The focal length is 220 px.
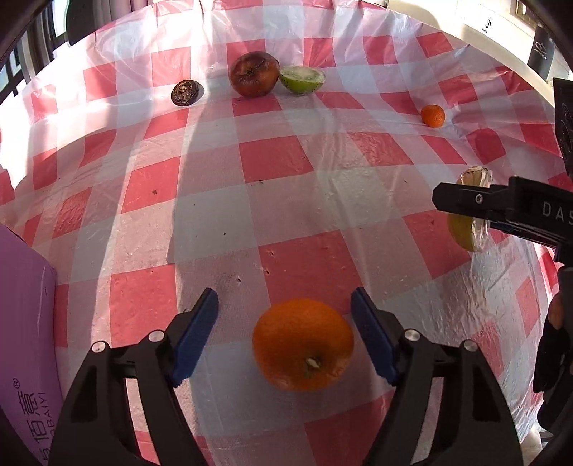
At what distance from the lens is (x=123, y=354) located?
60 mm

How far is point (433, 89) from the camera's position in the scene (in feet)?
0.750

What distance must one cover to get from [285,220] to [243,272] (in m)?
0.046

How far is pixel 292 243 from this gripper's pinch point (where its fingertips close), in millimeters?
32

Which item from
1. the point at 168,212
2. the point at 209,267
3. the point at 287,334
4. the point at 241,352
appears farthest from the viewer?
the point at 168,212

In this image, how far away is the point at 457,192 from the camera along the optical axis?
10.5 centimetres

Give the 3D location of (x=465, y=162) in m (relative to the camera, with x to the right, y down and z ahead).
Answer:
(0.244, -0.100, 0.213)

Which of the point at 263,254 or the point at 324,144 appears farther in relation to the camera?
the point at 324,144

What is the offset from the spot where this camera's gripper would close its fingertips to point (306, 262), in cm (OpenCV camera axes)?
(1.3, -1.8, 0.6)

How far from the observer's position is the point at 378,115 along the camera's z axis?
0.790 ft

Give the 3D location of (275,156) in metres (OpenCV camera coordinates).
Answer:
(-0.009, -0.069, 0.185)

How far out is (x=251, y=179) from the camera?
0.170 meters

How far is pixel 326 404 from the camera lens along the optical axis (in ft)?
0.307

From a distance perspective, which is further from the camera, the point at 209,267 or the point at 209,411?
the point at 209,267

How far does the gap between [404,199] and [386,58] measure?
287 millimetres

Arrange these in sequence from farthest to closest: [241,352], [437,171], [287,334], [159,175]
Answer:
[437,171] → [159,175] → [241,352] → [287,334]

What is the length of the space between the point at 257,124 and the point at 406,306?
214 mm

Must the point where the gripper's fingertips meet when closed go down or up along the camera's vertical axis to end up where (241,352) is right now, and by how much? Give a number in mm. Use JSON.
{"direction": "down", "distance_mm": 29}

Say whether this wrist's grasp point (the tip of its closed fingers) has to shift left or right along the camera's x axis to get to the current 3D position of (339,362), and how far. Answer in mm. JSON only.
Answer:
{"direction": "right", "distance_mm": 24}

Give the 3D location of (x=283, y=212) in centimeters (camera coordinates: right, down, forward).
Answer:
(-0.2, -1.7, 15.5)

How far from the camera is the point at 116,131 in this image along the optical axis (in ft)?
0.707

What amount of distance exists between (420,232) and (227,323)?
15.3 cm

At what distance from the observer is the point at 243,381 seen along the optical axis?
0.100 metres

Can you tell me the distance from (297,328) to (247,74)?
0.261 meters

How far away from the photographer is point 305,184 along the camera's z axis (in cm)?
16.9

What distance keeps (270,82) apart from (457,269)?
0.278 meters

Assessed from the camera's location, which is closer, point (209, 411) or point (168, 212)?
point (209, 411)
